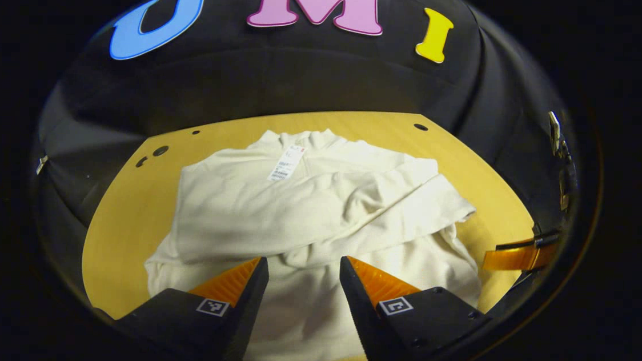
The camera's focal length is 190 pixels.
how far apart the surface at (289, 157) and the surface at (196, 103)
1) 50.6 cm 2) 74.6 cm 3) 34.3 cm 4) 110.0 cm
3
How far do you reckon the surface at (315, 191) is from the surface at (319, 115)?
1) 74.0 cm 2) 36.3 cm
2
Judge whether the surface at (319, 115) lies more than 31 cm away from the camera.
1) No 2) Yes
2
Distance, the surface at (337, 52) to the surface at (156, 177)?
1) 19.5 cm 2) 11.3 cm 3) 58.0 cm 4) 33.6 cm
3
